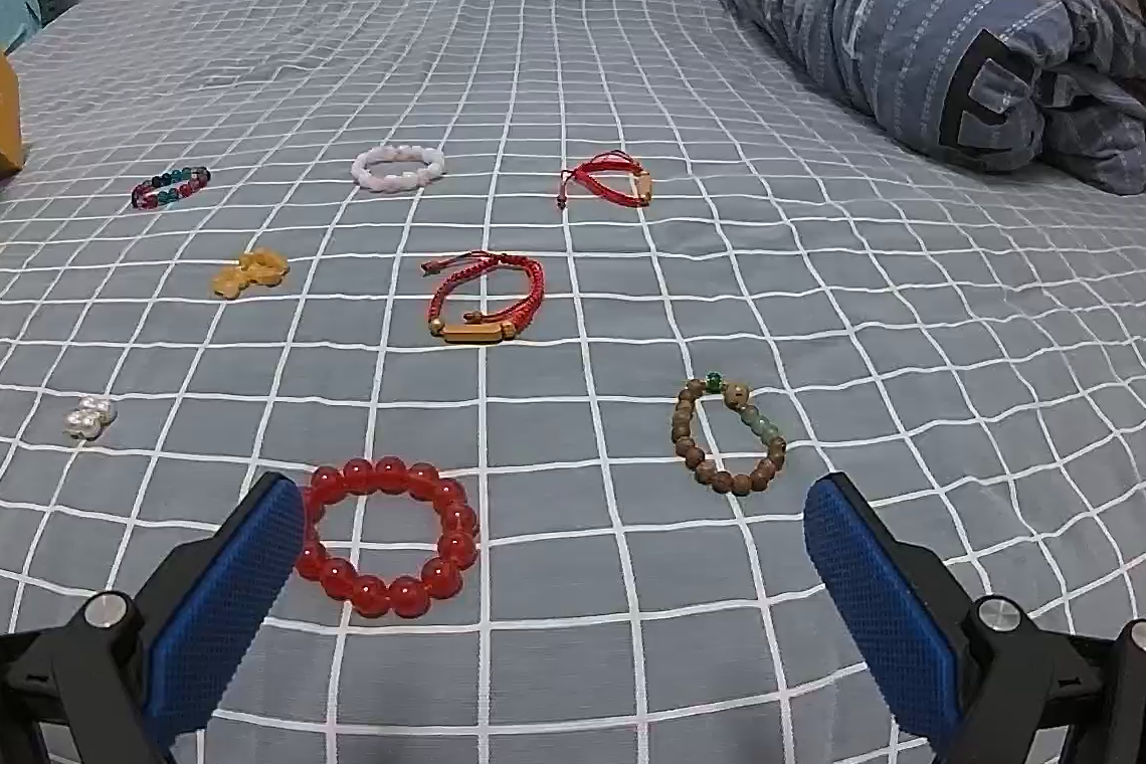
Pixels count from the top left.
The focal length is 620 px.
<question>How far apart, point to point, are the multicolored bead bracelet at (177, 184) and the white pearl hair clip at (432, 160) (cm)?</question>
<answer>About 22.1 centimetres.</answer>
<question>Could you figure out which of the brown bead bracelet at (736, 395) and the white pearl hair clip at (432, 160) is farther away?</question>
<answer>That's the white pearl hair clip.</answer>
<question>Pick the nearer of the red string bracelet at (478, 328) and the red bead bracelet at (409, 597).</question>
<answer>Pretty sure it's the red bead bracelet.</answer>
